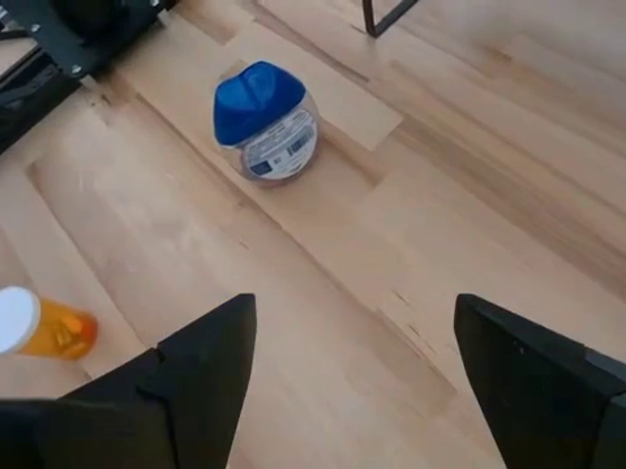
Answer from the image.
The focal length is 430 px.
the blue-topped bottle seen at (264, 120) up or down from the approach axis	up
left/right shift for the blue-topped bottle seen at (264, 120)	left: 1.9 inches
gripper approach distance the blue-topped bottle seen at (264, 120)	7.5 inches
